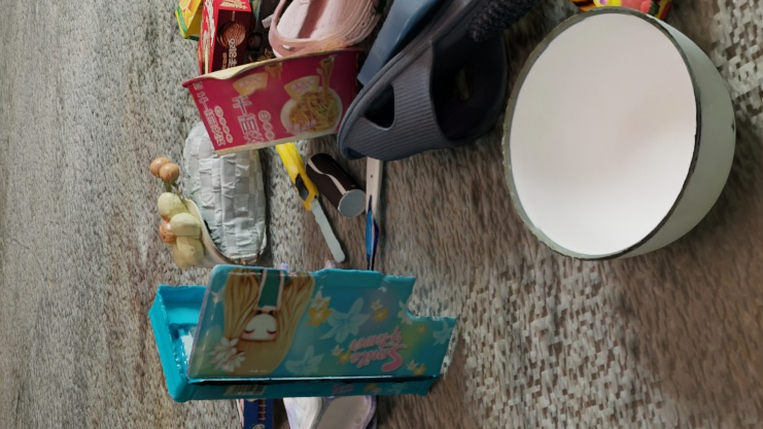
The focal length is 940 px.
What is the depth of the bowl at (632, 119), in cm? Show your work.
Opposite edges: (617, 8), (617, 257)
Physical span: about 15.4 cm
Span in pixels = 257 - 8 = 249 px
Distance = focal length * physical span / span in pixels = 940 * 15.4 / 249 = 58.1 cm
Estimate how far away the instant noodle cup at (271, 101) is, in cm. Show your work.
Opposite edges: (182, 85), (362, 52)
Physical span: about 17.5 cm
Span in pixels = sqrt((362 - 182)^2 + (85 - 52)^2) = 183 px
Distance = focal length * physical span / span in pixels = 940 * 17.5 / 183 = 89.9 cm
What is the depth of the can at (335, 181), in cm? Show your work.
Opposite edges: (308, 158), (364, 212)
Physical span: about 7.4 cm
Span in pixels = sqrt((364 - 308)^2 + (212 - 158)^2) = 78 px
Distance = focal length * physical span / span in pixels = 940 * 7.4 / 78 = 89.2 cm
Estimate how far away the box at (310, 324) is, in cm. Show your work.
Opposite edges: (154, 336), (455, 326)
Physical span: about 23.1 cm
Span in pixels = sqrt((455 - 154)^2 + (336 - 326)^2) = 301 px
Distance = focal length * physical span / span in pixels = 940 * 23.1 / 301 = 72.1 cm
